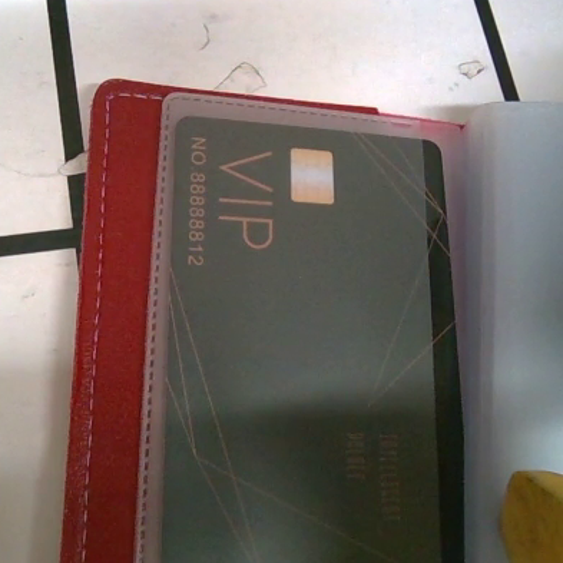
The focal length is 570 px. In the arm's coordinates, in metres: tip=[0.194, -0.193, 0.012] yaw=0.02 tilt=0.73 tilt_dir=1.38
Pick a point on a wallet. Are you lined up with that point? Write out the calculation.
Wallet: pixel (264, 477)
Spot straight below the gripper: (236, 497)
Error right in the picture ≈ 0.005 m
Error up in the picture ≈ 0.003 m
Picture right, in the arm's axes = (cos(yaw), sin(yaw)) = (cos(0.02), sin(0.02)) = (1.000, 0.020)
Picture up, in the arm's axes = (-sin(yaw), cos(yaw)) = (-0.020, 1.000)
Move = error right × picture right + error up × picture up = 0.005 × (1.000, 0.020) + 0.003 × (-0.020, 1.000) = (0.005, 0.003) m
Target = tip + move = (0.194, -0.193) + (0.005, 0.003) = (0.199, -0.190) m
Length of the move = √(0.005² + 0.003²) = 0.006 m
Lined up (within 0.02 m)? 0.006 < 0.02, so yes
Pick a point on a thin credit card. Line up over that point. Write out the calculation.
Thin credit card: pixel (314, 427)
Spot straight below the gripper: (236, 497)
Error right in the picture ≈ 0.013 m
Error up in the picture ≈ 0.012 m
Picture right, in the arm's axes = (cos(yaw), sin(yaw)) = (cos(0.02), sin(0.02)) = (1.000, 0.020)
Picture up, in the arm's axes = (-sin(yaw), cos(yaw)) = (-0.020, 1.000)
Move = error right × picture right + error up × picture up = 0.013 × (1.000, 0.020) + 0.012 × (-0.020, 1.000) = (0.013, 0.012) m
Target = tip + move = (0.194, -0.193) + (0.013, 0.012) = (0.207, -0.181) m
Length of the move = √(0.013² + 0.012²) = 0.018 m
Lined up already (within 0.02 m)? 0.018 < 0.02, so yes
